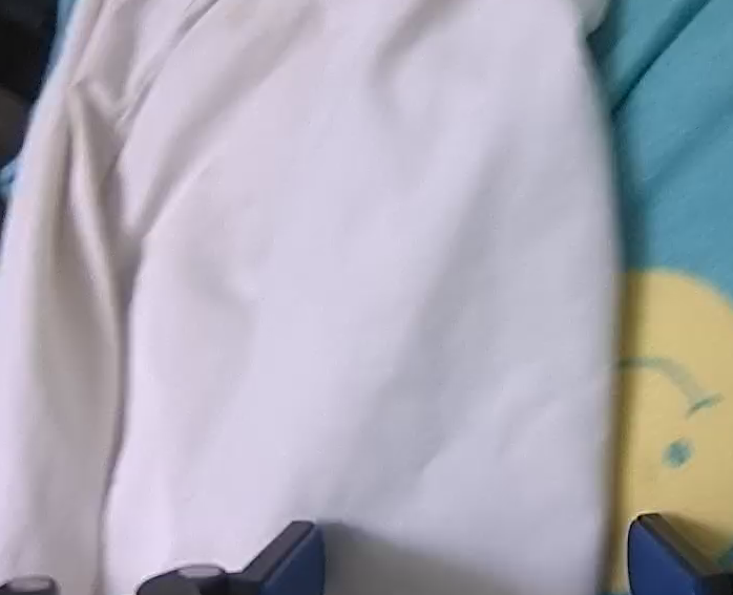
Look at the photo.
The spot at pixel (x=363, y=203) is at a depth of 191 millimeters.
Looking through the camera, the spot at pixel (x=640, y=446) is about 153 millimeters away.
The spot at pixel (x=316, y=208) appears at a camera distance of 201 millimeters.
